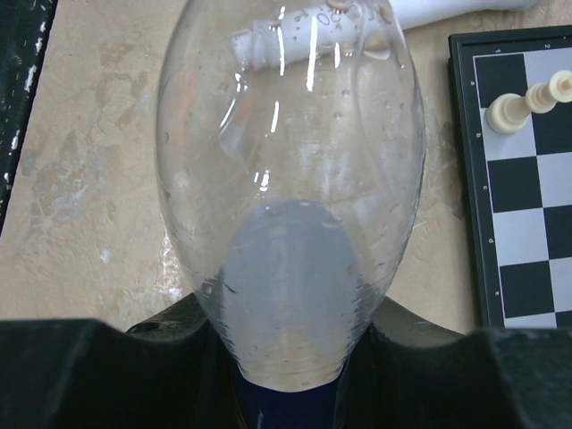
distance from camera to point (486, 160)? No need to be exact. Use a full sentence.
Measured from the camera, point (486, 160) is 0.23m away.
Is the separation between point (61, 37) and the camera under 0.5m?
yes
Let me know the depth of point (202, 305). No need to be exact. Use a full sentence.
Point (202, 305) sits 0.09m from the camera.
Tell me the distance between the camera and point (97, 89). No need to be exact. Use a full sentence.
By my estimate, point (97, 89) is 0.24m from the camera.
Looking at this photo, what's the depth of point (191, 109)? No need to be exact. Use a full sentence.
Point (191, 109) appears at a camera distance of 0.24m.
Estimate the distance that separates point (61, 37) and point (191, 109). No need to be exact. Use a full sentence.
The 3D distance between point (61, 37) and point (191, 109) comes to 0.10m.
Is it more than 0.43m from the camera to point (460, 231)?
no
